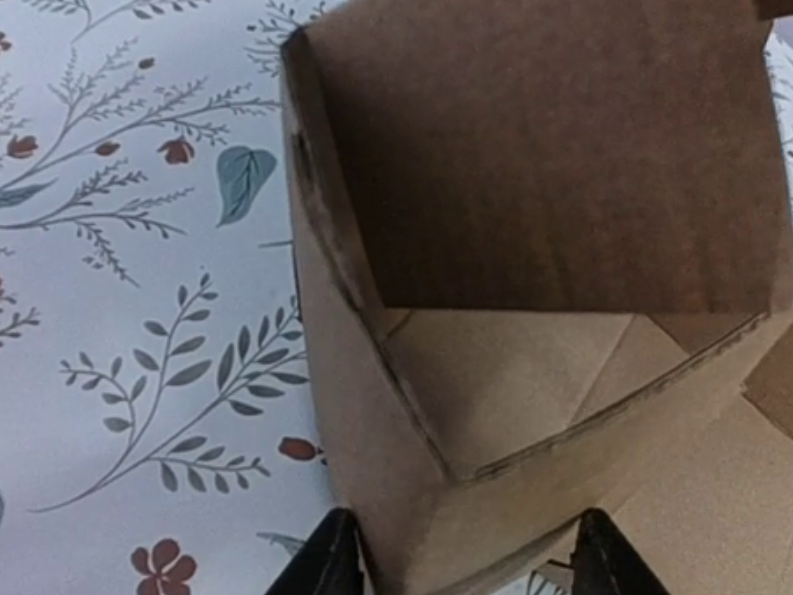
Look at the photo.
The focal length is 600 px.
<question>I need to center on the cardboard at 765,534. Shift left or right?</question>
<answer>right</answer>
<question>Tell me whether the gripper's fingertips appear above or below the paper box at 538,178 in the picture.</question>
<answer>below</answer>
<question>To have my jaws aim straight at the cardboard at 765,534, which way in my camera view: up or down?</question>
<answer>down</answer>
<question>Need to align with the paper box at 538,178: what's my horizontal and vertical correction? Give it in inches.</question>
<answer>right by 0.3 inches / up by 2.6 inches</answer>
